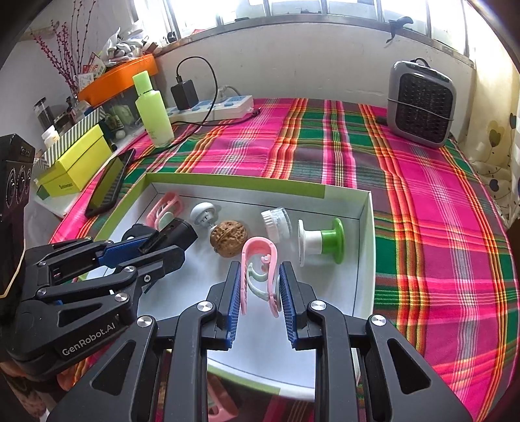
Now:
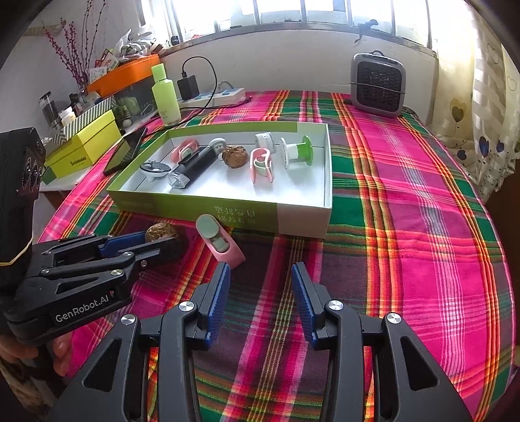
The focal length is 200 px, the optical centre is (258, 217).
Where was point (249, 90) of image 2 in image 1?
[258, 96]
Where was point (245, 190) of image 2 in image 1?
hidden
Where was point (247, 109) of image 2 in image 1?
[254, 128]
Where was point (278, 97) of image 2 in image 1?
[294, 109]
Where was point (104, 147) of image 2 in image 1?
[91, 171]
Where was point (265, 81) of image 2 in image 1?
[278, 84]
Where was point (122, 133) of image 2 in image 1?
[112, 150]
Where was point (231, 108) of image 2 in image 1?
[235, 125]
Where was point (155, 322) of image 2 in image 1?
on the gripper
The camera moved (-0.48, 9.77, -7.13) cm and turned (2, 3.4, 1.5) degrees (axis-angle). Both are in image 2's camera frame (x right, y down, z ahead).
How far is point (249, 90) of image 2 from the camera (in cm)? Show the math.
In image 1: (258, 96)
Lens distortion: too large to triangulate
Depth ~ 56.4 cm
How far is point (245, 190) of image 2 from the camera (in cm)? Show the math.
In image 1: hidden, so can't triangulate
Depth ~ 20.5 cm
